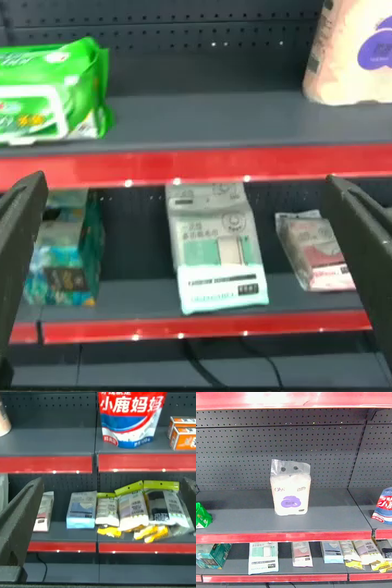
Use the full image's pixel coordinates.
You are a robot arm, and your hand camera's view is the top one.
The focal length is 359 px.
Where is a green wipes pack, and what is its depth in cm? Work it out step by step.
Pixel: (8, 89)
Edges: (2, 47), (10, 145)
Span in the image = sqrt((10 - 2)^2 + (145 - 47)^2) = 98 px
Real span: about 11.6 cm
Distance = focal length * real span / span in the image = 359 * 11.6 / 98 = 42.5 cm
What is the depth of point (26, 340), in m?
0.794
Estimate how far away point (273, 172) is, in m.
0.444
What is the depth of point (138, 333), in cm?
75.2
